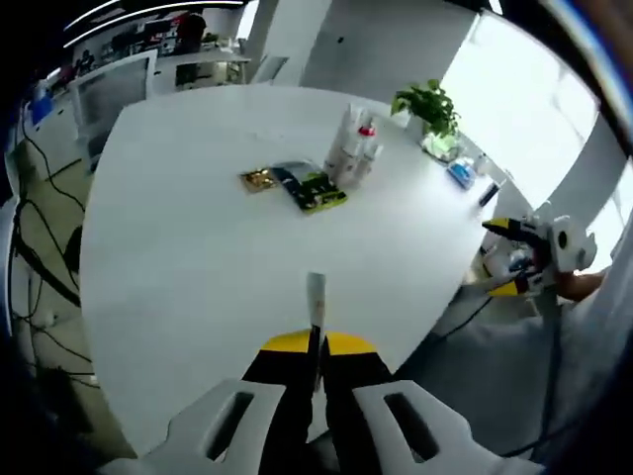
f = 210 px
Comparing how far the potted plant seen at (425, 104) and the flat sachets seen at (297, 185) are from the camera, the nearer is the flat sachets.
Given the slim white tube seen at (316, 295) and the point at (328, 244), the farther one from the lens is the point at (328, 244).
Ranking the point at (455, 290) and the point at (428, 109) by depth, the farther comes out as the point at (428, 109).
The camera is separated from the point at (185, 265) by 24 centimetres.
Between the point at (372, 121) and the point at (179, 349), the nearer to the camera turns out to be the point at (179, 349).
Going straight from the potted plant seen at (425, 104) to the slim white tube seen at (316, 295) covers 114 centimetres.
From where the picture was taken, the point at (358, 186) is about 47 centimetres away.
